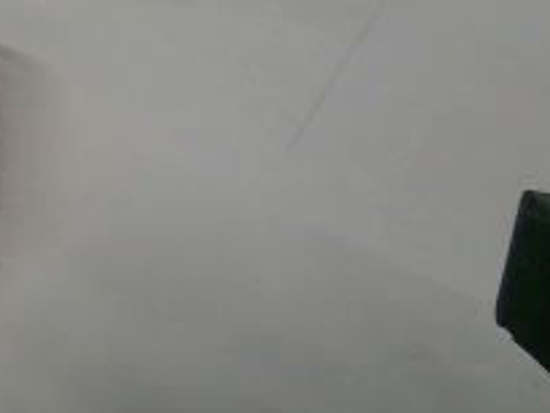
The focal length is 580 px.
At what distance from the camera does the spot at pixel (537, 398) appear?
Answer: approx. 0.139 m
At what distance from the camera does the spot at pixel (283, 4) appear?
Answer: approx. 0.231 m
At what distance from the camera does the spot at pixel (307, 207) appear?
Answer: approx. 0.167 m
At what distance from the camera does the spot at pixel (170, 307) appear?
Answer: approx. 0.144 m
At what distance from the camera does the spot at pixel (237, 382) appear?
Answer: approx. 0.134 m
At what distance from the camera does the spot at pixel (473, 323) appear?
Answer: approx. 0.149 m
